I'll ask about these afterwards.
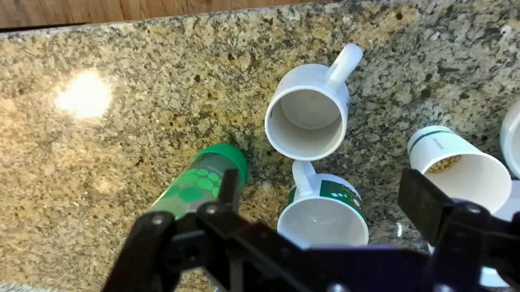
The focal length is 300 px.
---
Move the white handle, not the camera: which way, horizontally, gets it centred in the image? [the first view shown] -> Left
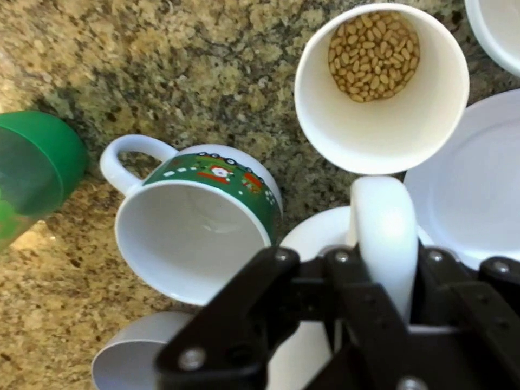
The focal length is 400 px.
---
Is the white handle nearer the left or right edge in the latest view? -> Left
